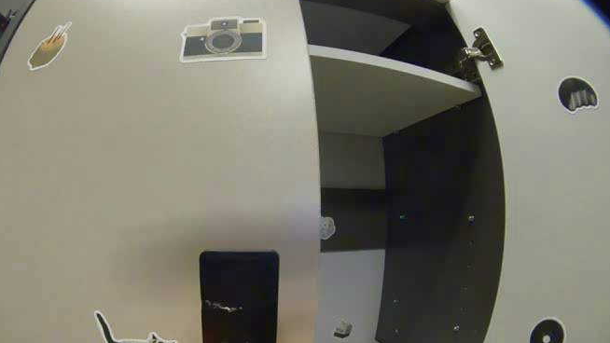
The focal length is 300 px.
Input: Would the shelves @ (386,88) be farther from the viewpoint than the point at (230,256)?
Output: yes
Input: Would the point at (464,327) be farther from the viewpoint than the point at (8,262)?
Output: yes
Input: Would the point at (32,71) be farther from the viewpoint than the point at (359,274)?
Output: no
